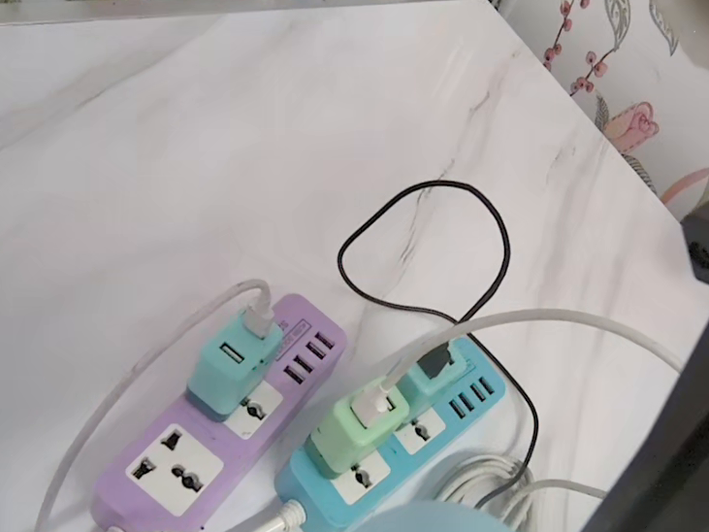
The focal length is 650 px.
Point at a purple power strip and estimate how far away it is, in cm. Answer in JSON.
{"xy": [172, 478], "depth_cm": 31.7}
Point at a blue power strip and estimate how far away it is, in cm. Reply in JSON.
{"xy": [340, 498], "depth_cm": 35.0}
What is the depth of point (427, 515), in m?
0.088
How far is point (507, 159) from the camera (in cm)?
63.9
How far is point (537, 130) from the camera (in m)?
0.693
